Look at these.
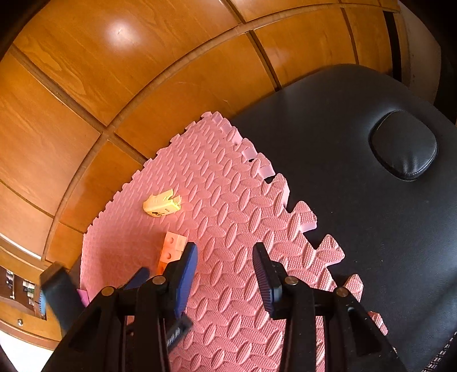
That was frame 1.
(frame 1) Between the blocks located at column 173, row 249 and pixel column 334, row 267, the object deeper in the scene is the blocks located at column 173, row 249.
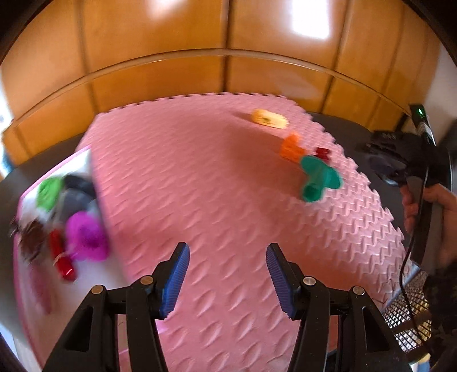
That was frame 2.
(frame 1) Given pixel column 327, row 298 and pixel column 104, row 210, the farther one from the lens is pixel column 104, row 210.
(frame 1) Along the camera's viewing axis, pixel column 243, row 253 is 17.6 cm out.
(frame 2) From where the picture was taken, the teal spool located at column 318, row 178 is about 20.6 cm away.
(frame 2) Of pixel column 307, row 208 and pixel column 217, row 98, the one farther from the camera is pixel column 217, row 98.
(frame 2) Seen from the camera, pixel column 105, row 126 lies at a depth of 31.1 cm.
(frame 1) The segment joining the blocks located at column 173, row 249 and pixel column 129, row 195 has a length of 24.8 cm.
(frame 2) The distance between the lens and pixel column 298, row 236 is 19.5 cm.
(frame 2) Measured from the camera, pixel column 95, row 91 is 30.6 cm away.
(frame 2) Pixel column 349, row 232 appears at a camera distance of 20.1 cm.
